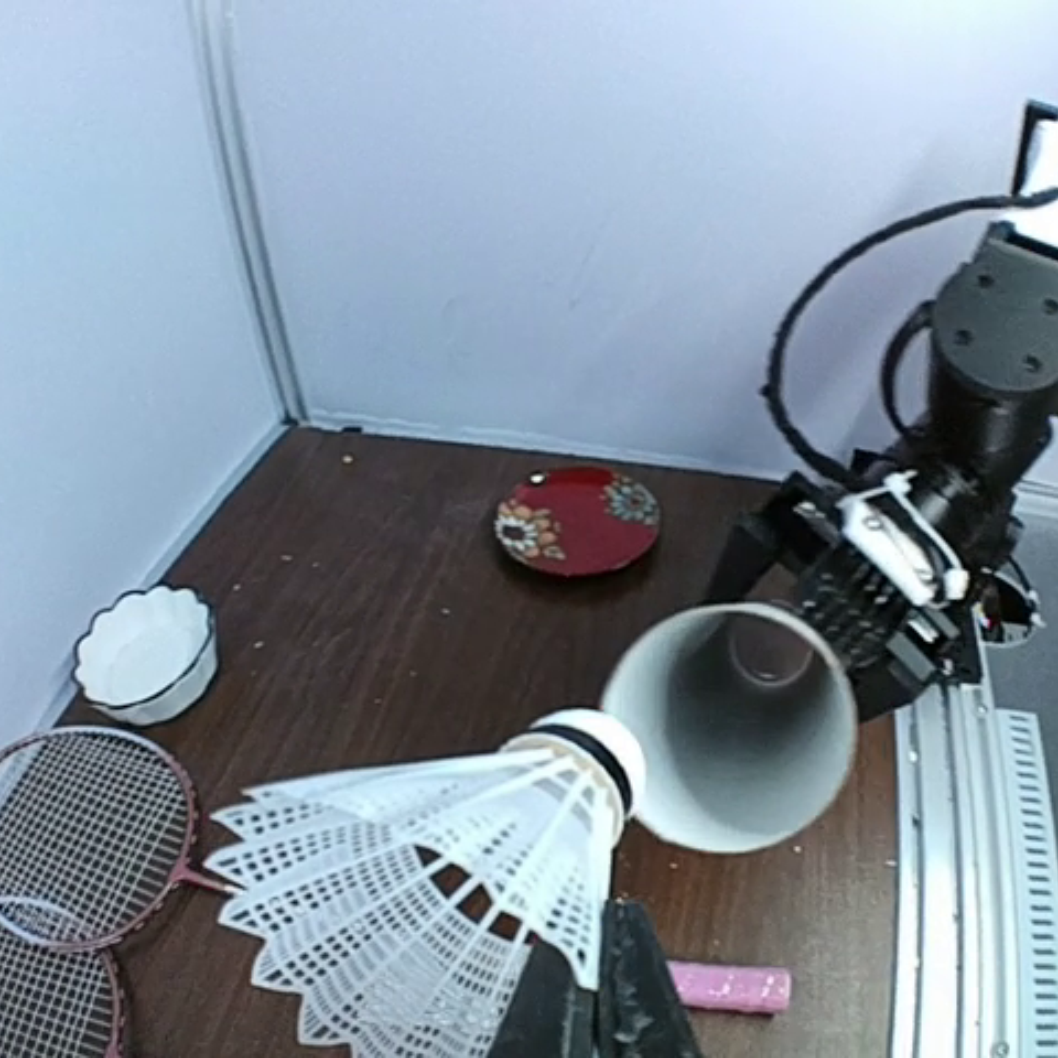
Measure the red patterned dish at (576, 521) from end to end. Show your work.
Physical size ≈ 16.0 cm
Endpoints: (492, 523), (660, 523)
Apparent size = 660 - 492 = 168 px
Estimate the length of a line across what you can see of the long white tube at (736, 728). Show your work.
Physical size ≈ 6.6 cm
Endpoints: (698, 606), (773, 846)
Apparent size = √((773 - 698)² + (846 - 606)²) = 251 px
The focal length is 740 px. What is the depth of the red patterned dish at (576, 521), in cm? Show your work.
Distance = focal length · physical size / apparent size = 740 · 16.0 / 168 = 70.5 cm
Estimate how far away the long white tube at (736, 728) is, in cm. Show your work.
Distance = focal length · physical size / apparent size = 740 · 6.6 / 251 = 19.5 cm
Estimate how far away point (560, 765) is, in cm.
13.1
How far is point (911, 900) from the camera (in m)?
0.43
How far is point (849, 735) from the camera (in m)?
0.17
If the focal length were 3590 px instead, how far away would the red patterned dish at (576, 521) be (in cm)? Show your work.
Distance = focal length · physical size / apparent size = 3590 · 16.0 / 168 = 341.9 cm
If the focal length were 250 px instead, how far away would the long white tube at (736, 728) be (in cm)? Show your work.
Distance = focal length · physical size / apparent size = 250 · 6.6 / 251 = 6.6 cm
